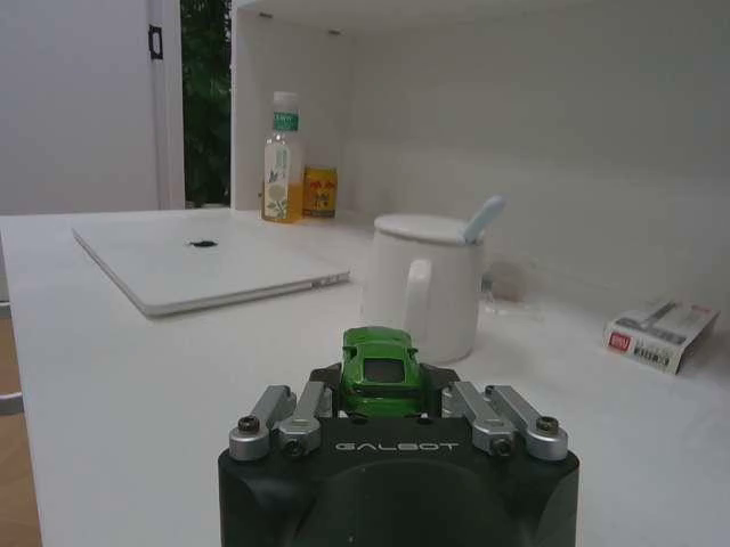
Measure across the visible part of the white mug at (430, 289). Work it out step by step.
Real span ≈ 8.3 cm
Edges: (366, 283), (478, 294)
Span in the image = √((478 − 366)² + (294 − 283)²) = 113 px
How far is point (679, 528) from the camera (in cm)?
20.3
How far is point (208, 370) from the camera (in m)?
0.292
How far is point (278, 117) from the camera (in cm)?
70.1
